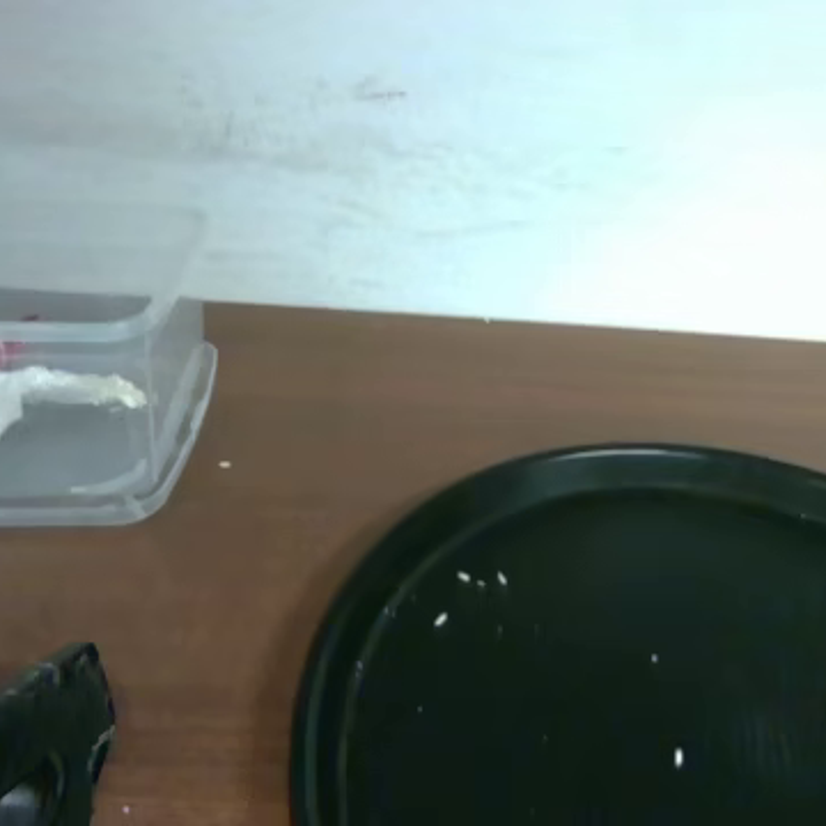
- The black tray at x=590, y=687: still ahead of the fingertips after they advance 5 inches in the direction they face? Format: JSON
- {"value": true}
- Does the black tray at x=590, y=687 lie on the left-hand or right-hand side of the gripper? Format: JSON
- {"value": "right"}
